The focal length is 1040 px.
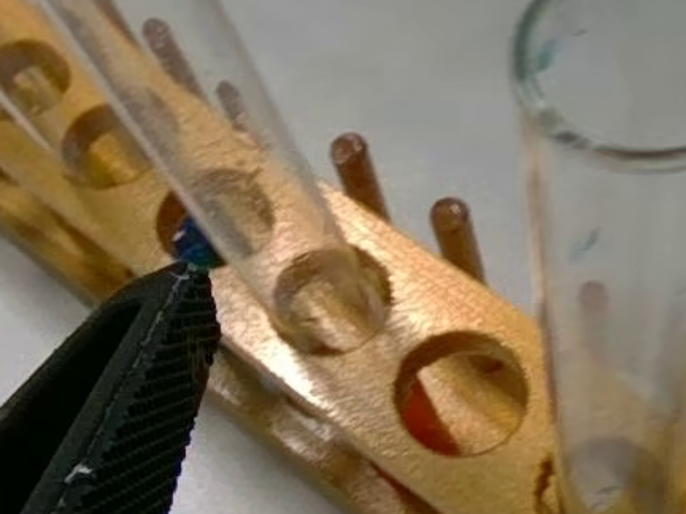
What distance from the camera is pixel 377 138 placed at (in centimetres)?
31.6

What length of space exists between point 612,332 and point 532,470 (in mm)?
67

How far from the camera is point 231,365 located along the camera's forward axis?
0.266 metres

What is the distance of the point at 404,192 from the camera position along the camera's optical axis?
301 millimetres

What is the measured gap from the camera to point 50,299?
1.010ft

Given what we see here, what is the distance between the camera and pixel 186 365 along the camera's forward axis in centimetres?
11.9

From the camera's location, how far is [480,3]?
340 mm

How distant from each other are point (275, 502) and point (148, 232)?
0.089 metres

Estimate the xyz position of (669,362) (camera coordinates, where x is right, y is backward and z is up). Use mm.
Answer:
(33, -101, -11)

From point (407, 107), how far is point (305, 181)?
0.555 ft

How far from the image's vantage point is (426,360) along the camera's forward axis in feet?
0.579

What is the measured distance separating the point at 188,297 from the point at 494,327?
6.8cm

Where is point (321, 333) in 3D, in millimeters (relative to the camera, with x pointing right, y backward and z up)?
(-3, -178, -13)

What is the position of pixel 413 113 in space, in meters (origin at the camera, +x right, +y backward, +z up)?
(0.023, -0.319, 0.043)

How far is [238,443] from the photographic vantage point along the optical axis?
0.269 metres

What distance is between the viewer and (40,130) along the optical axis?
21.1 centimetres
